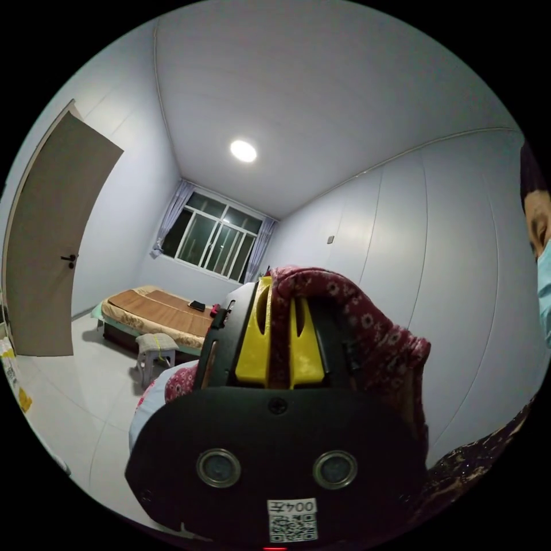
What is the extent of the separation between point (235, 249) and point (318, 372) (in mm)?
5089

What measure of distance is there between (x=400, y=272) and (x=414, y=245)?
0.984 ft

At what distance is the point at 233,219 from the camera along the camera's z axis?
4.768 m

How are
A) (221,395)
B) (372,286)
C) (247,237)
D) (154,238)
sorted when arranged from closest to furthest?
(221,395) → (372,286) → (154,238) → (247,237)

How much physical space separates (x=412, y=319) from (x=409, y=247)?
677 mm

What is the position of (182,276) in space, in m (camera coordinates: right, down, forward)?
(-2.679, -0.143, 4.100)

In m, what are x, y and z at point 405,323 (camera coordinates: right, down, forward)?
(1.048, 0.347, 1.046)

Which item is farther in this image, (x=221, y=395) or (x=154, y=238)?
(x=154, y=238)

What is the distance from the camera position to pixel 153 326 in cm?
173.6

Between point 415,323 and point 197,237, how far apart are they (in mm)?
5139

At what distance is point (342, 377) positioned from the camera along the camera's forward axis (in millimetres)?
60

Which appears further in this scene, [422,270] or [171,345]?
[171,345]

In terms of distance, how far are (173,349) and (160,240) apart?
3.519 m

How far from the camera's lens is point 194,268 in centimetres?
427.6

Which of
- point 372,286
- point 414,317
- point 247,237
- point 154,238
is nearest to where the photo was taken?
point 414,317

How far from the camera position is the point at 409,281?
3.716ft

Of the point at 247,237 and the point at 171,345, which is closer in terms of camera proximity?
the point at 171,345

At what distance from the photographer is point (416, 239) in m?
1.147

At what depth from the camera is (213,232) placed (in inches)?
179.46

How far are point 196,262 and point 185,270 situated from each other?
1.407 ft

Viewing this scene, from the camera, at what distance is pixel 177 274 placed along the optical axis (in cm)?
404.0

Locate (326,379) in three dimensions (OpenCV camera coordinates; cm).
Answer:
(2.2, 4.3, 6.2)

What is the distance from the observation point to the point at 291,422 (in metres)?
0.041
